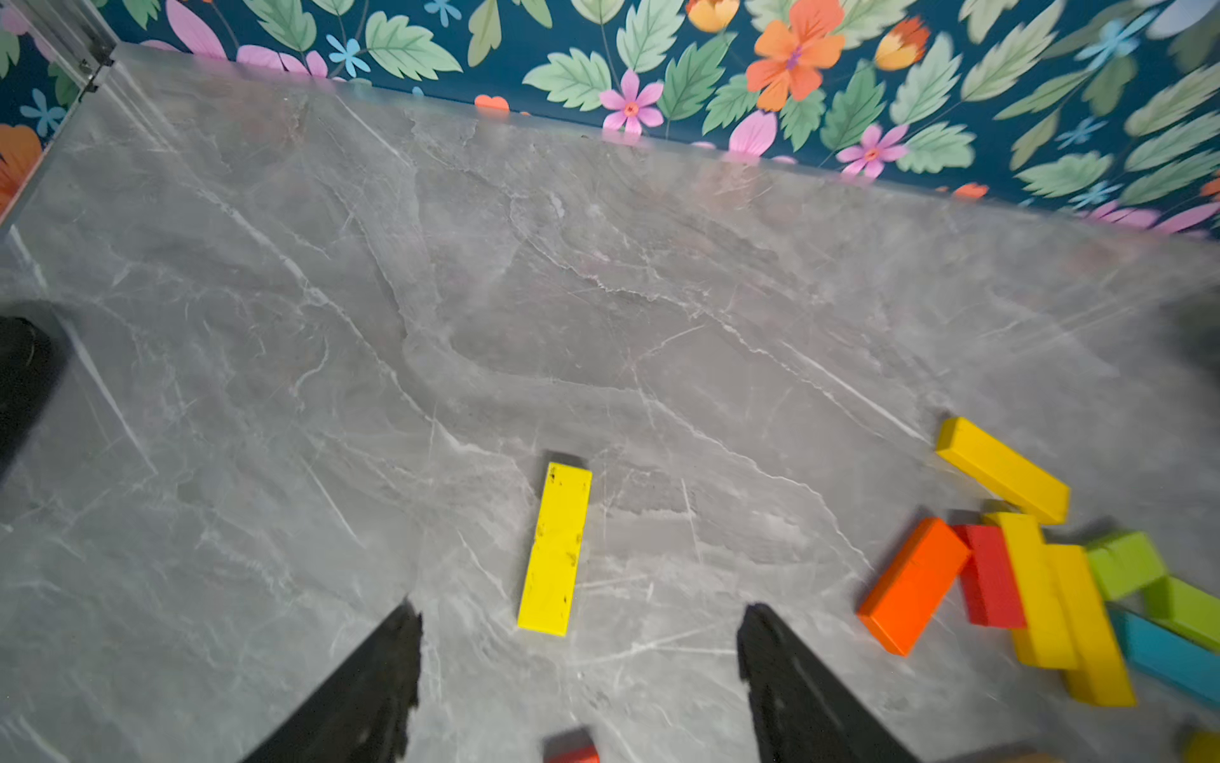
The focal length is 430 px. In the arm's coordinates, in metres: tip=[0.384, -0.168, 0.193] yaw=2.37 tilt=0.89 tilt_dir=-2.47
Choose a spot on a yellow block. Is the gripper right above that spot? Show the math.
Yellow block: at (555, 549)
Where the gripper would land: (545, 601)
Offset right in the picture ~ 0.005 m
Offset up in the picture ~ 0.025 m
Picture right, in the arm's axes = (cos(yaw), sin(yaw)) = (cos(2.37), sin(2.37)) = (-0.717, 0.697)
Picture up, in the arm's axes = (-sin(yaw), cos(yaw)) = (-0.697, -0.717)
Move = offset right * picture right + offset up * picture up = 0.005 * (-0.717, 0.697) + 0.025 * (-0.697, -0.717) = (-0.021, -0.014) m
Target = tip + move = (0.384, -0.168) + (-0.021, -0.014) = (0.363, -0.182) m
Distance to move = sqrt((-0.021)**2 + (-0.014)**2) = 0.025 m
Lined up (within 0.02 m)? 0.025 >= 0.02, so no
